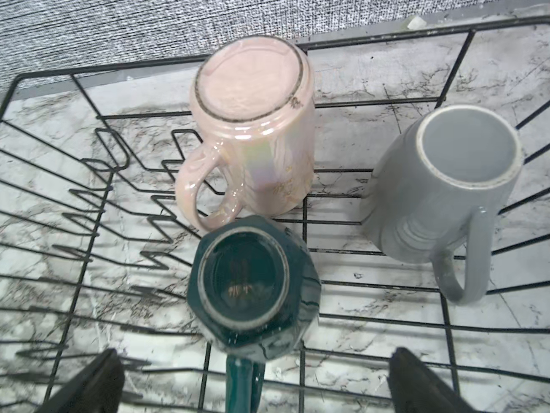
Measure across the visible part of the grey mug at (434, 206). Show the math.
Physical span ≈ 10.9 cm
Edge pixels: (418, 263), (464, 105)
Span in pixels = √((464 − 418)² + (263 − 105)²) = 165 px
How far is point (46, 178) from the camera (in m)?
0.381
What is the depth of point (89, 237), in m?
0.333
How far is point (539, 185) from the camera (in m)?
0.259
